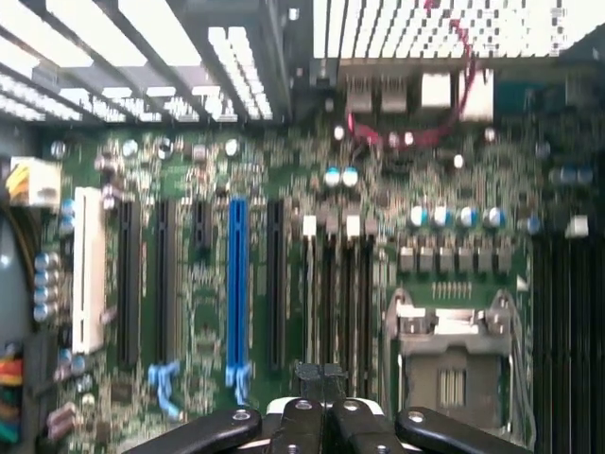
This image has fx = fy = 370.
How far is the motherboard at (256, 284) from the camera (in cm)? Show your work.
Actual span ≈ 26.9 cm
Opposite edges: (38, 289), (529, 278)
Span in the image = √((529 − 38)² + (289 − 278)²) = 491 px
Distance from the camera = focal length × actual span / span in the image = 370 × 26.9 / 491 = 20.3 cm
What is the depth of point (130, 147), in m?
0.21
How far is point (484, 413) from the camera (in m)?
0.20
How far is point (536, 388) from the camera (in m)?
0.20
